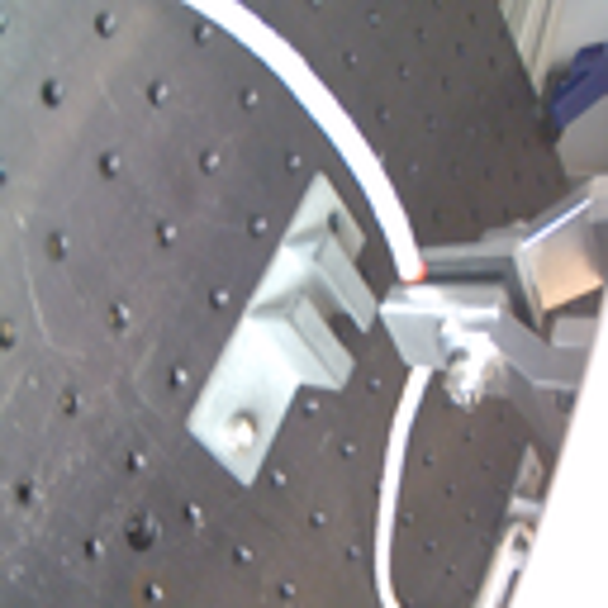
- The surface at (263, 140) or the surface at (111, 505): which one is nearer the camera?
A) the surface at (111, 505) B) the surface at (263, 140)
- A) the surface at (111, 505)
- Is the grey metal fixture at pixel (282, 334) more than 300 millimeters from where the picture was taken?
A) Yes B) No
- B) No
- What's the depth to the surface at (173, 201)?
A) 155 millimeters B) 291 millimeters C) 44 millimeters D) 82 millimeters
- A) 155 millimeters
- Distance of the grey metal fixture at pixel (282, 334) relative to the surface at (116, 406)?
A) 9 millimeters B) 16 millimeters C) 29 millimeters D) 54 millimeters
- D) 54 millimeters
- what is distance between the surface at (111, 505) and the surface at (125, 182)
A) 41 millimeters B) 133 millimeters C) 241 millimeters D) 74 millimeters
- D) 74 millimeters
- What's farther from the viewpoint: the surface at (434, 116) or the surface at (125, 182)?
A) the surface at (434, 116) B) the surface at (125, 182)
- A) the surface at (434, 116)
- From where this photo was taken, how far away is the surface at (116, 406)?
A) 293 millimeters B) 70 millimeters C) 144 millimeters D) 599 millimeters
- C) 144 millimeters
